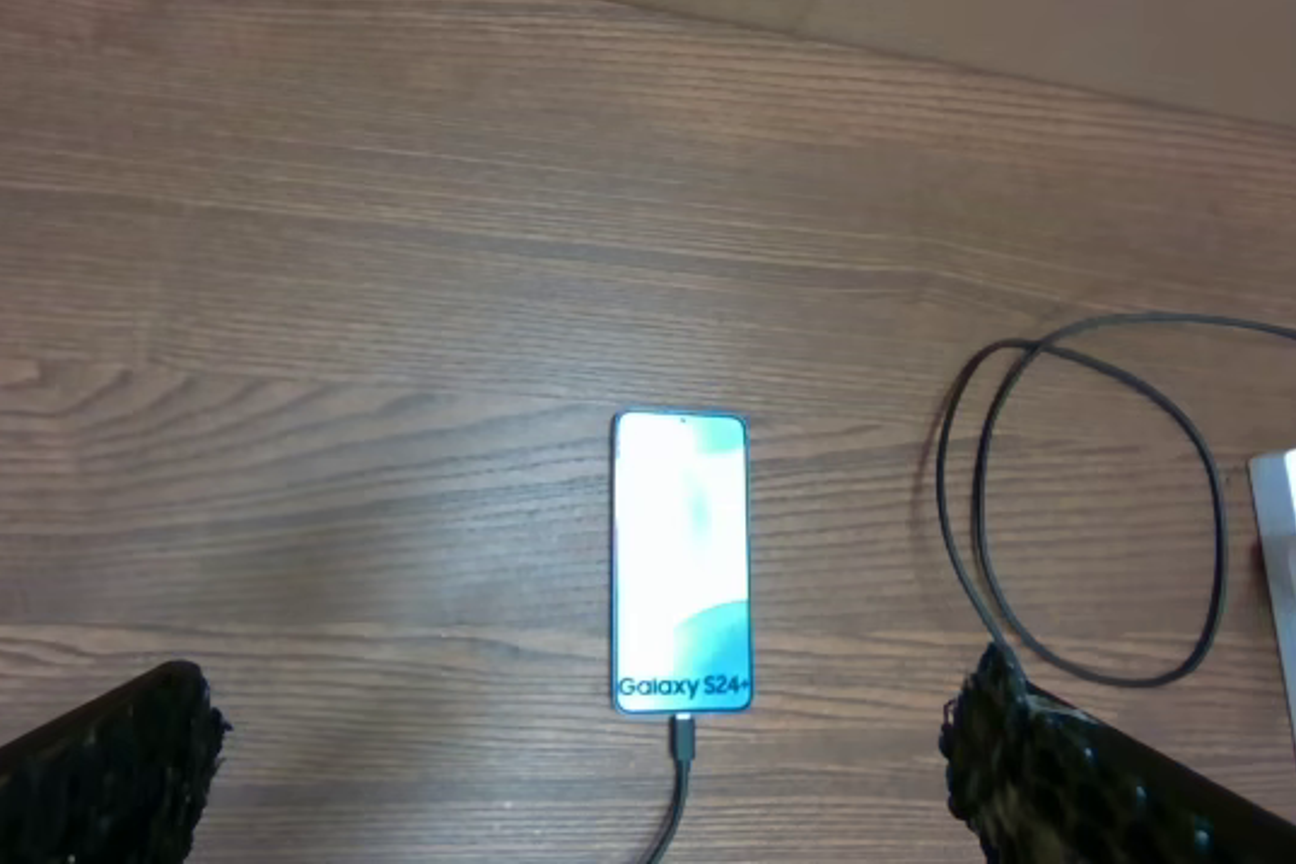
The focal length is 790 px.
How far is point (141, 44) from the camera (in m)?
0.411
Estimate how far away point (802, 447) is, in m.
0.453
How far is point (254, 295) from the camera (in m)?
0.400
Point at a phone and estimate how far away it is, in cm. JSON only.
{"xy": [679, 450], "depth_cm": 42.6}
